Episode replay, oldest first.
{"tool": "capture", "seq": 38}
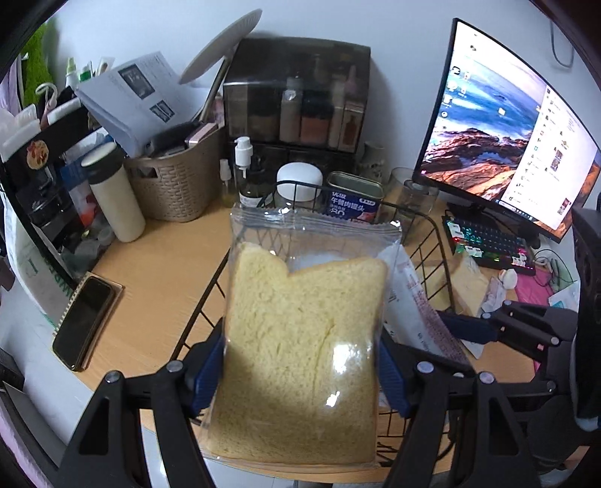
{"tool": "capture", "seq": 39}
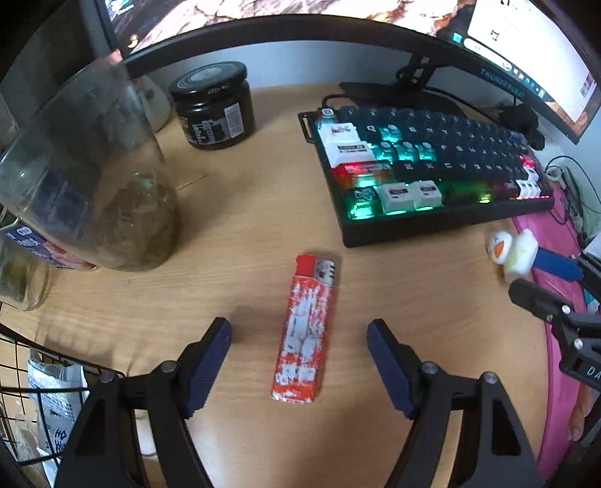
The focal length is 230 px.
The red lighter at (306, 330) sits 4.4 inches from the camera.
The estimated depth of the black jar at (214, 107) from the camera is 5.5 inches.
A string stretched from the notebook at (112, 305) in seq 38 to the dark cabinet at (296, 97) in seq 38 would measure 16.9 inches.
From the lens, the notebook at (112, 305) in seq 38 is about 10.1 inches away.
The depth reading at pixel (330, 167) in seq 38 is 15.2 inches.
